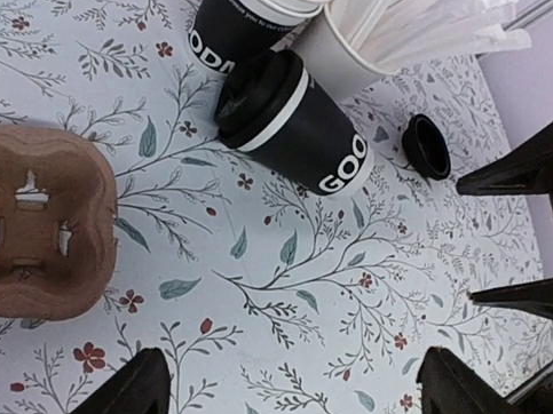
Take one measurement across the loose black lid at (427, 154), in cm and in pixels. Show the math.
True size ≈ 8.4 cm
Edge pixels: (413, 117), (438, 180)
Size in pixels = √((438 − 413)² + (180 − 117)²) = 68 px
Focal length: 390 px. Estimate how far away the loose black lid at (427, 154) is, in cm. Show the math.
Depth = focal length × true size / size in pixels = 390 × 8.4 / 68 = 48.2 cm
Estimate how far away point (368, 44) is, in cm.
29.0
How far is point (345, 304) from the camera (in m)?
0.33
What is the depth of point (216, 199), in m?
0.29
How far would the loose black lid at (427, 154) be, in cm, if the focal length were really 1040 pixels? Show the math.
Depth = focal length × true size / size in pixels = 1040 × 8.4 / 68 = 128.5 cm
